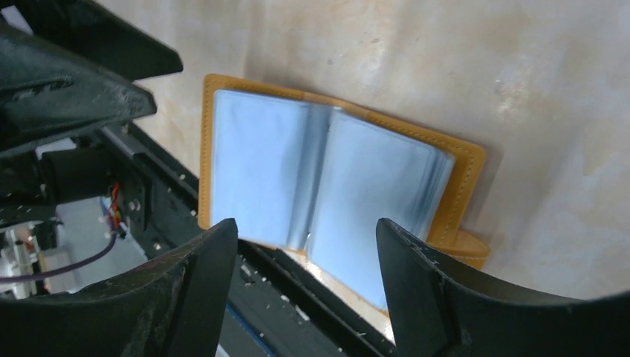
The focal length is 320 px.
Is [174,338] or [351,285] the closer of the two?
[174,338]

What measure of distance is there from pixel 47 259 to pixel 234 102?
0.709 m

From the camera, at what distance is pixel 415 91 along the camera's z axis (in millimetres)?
150

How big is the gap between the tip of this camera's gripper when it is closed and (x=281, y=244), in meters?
0.062

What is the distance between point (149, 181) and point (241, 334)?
0.188 meters

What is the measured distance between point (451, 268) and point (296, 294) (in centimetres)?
17.4

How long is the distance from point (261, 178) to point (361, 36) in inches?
3.73

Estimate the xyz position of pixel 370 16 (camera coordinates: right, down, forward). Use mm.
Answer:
(27, -80, 156)

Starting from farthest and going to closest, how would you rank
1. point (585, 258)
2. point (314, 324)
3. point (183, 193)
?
point (183, 193)
point (314, 324)
point (585, 258)

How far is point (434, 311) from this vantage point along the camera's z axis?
0.267ft

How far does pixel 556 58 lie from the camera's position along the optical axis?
11.5 cm

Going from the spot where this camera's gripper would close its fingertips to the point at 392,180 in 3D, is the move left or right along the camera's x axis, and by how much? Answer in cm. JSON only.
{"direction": "right", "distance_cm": 4.0}

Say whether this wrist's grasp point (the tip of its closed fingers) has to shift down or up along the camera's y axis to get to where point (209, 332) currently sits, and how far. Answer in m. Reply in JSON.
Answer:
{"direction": "down", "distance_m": 0.031}

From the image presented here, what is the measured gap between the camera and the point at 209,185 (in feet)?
0.669

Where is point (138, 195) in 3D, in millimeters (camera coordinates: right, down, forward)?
(-198, 17, 358)

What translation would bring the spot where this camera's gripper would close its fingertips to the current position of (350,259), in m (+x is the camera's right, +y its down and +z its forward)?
(0.023, 0.023, 0.028)

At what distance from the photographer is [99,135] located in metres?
0.398

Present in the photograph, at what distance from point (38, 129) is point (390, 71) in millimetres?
175

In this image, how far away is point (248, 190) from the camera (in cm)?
19.4

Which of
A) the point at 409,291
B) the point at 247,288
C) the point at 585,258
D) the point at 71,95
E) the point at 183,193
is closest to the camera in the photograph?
the point at 409,291

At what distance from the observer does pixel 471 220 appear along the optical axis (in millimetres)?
146

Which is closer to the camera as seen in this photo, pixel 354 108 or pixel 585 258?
pixel 585 258

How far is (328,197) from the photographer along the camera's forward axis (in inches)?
6.97

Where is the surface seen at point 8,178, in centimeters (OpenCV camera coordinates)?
(-29.1, -0.3, 30.2)

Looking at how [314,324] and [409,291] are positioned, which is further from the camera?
[314,324]

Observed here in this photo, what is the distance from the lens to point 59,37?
0.613 feet

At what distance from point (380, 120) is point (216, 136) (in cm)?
9.4
